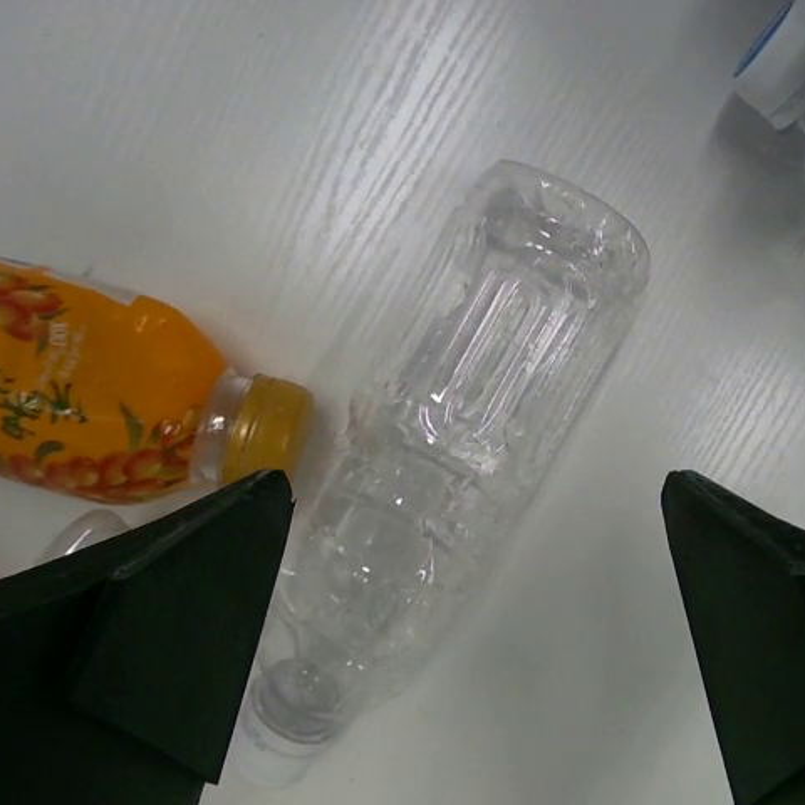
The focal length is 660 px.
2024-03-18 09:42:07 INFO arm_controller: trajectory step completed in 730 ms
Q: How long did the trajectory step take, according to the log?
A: The trajectory step took 730 ms.
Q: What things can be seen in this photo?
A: There is a clear empty plastic bottle, an orange bottle with a yellow cap, parts of other clear or white items at the edges, and two dark gripper fingers.
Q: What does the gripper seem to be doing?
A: Reaching to pick up a bottle
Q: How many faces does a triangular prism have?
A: Five faces
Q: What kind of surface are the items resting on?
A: They are on a pale grey-white surface with a wood-grain pattern.
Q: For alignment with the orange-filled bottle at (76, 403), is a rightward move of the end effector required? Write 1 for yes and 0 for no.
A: 0
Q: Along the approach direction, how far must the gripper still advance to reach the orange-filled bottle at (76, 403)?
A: Approximately 3.2 cm.
